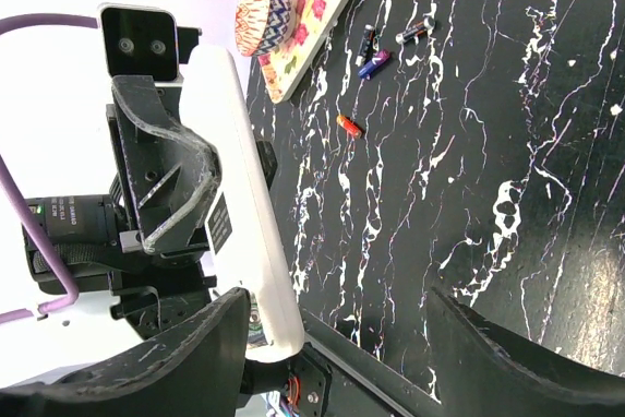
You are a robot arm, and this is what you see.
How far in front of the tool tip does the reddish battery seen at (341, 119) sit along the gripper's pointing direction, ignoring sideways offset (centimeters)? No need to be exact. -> 35
